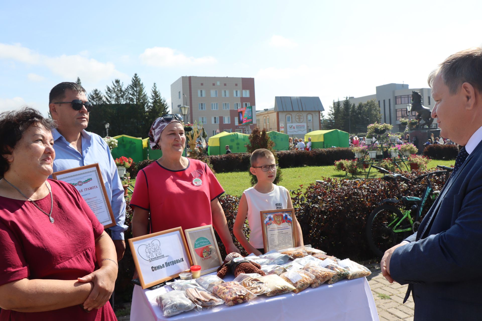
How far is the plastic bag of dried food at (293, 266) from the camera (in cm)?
226.0
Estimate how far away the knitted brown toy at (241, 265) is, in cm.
225.8
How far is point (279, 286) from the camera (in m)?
1.955
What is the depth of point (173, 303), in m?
1.766
